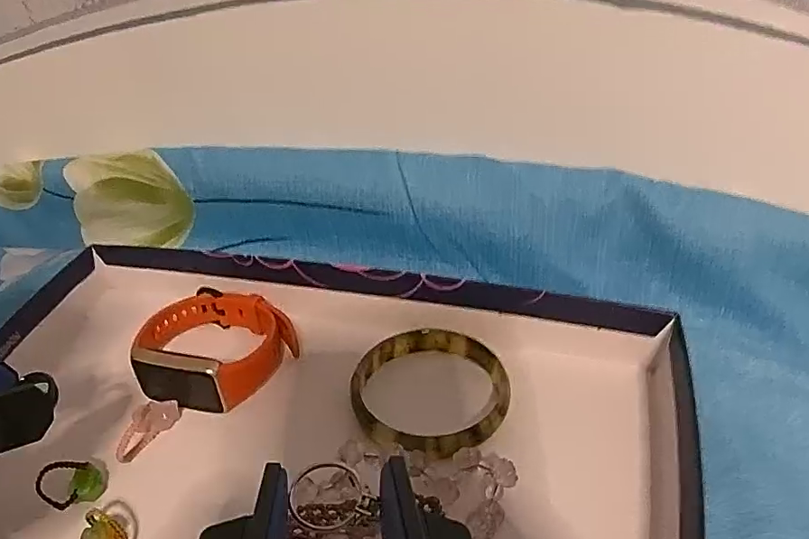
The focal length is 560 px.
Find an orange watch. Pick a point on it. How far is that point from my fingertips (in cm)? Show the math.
Where the fingertips would meet: at (335, 495), depth ~ 12.9 cm
Orange watch: at (203, 385), depth ~ 21.2 cm
Forward = object depth - fingertip depth = 21.2 - 12.9 = 8.3 cm
Right of the fingertips ~ -5.1 cm
Down from the fingertips ~ -2.0 cm
Straight-line distance = sqrt(forward**2 + right**2 + down**2) = sqrt(8.3**2 + (-5.1)**2 + (-2.0)**2) = 9.9 cm
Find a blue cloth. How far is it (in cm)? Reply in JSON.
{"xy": [780, 315], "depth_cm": 22.0}
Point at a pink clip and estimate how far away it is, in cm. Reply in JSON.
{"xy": [153, 417], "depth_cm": 21.3}
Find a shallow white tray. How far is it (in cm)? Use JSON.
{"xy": [590, 433], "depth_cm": 19.0}
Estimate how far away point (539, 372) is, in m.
0.21
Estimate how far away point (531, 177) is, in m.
0.26
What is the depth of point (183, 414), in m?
0.22
